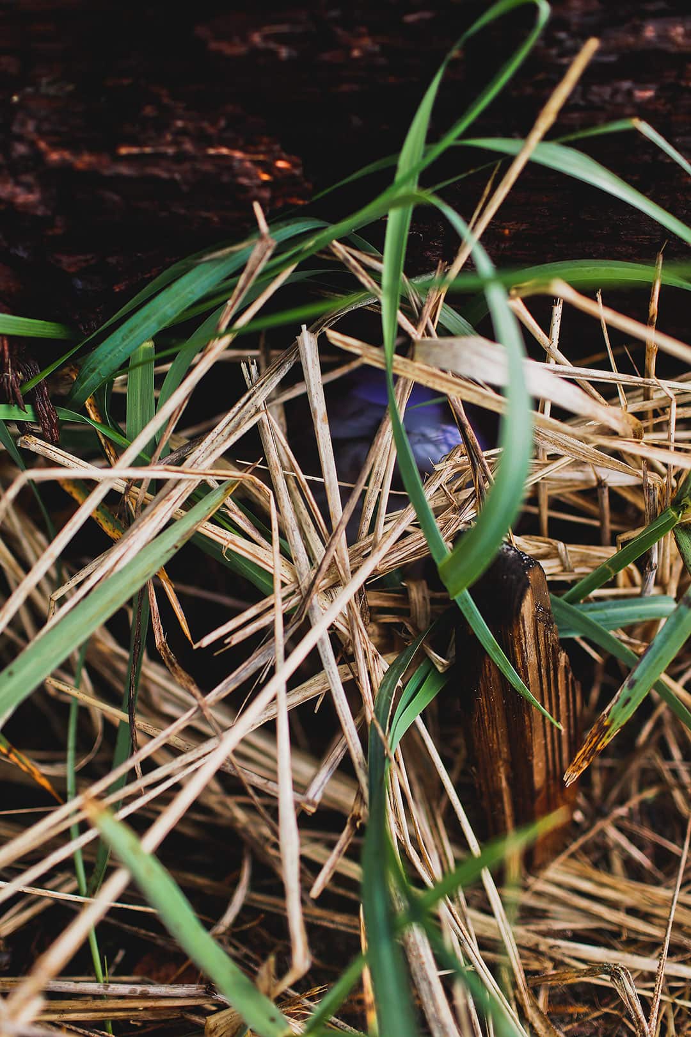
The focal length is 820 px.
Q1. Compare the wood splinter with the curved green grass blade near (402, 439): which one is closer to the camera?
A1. the curved green grass blade

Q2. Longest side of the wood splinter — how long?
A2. 4.5 in

